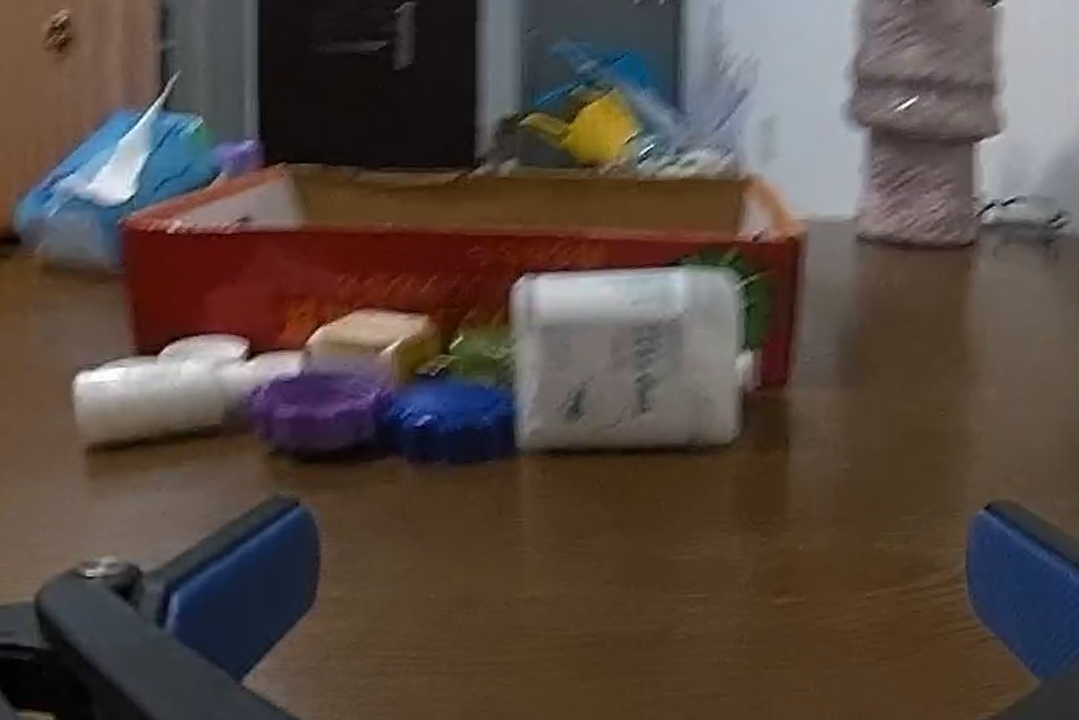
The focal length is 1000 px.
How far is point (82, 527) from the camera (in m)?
0.287
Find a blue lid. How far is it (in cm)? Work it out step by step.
Position in the image: (451, 420)
Endpoints: (382, 421), (514, 421)
Apparent size = 514 − 382 = 132 px
True size ≈ 5.0 cm
Depth = focal length × true size / apparent size = 1000 × 5.0 / 132 = 37.9 cm
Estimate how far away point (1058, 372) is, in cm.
48.7
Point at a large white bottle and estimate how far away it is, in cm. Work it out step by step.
Position in the image: (625, 366)
Endpoints: (511, 364), (745, 355)
Apparent size = √((745 − 511)² + (364 − 355)²) = 234 px
True size ≈ 8.7 cm
Depth = focal length × true size / apparent size = 1000 × 8.7 / 234 = 37.2 cm
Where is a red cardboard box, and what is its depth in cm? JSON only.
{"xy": [270, 279], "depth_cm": 44.8}
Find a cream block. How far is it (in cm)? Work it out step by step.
Position in the image: (373, 335)
Endpoints: (306, 339), (440, 350)
Apparent size = √((440 − 306)² + (350 − 339)²) = 134 px
True size ≈ 5.9 cm
Depth = focal length × true size / apparent size = 1000 × 5.9 / 134 = 44.0 cm
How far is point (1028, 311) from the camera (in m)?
0.606
